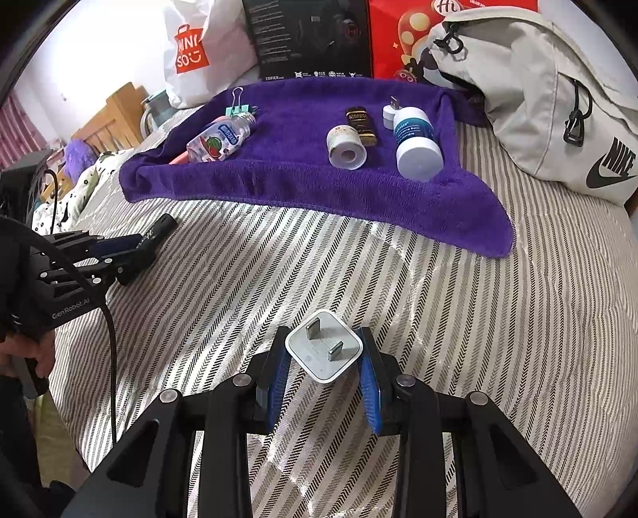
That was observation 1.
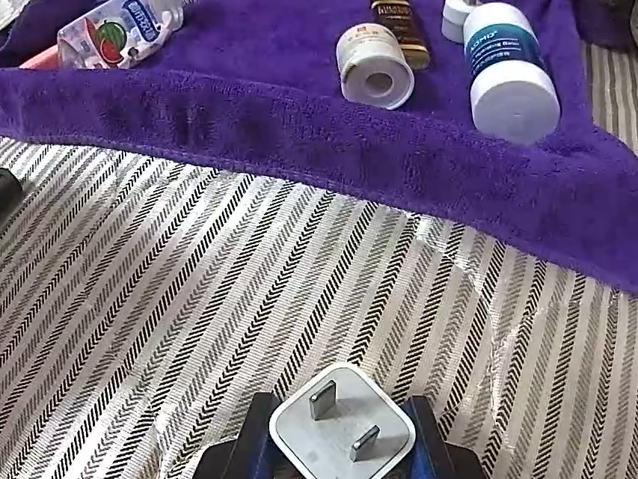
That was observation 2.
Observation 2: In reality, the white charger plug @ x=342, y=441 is 2.6 cm wide.
